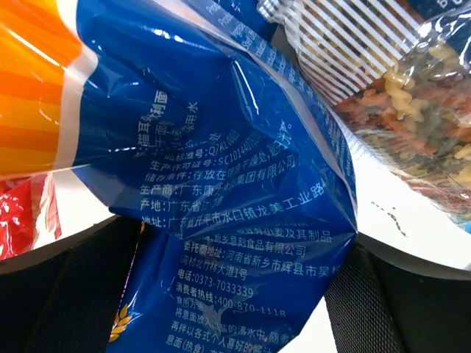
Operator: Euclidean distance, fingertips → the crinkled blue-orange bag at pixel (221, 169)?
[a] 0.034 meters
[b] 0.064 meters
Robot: b
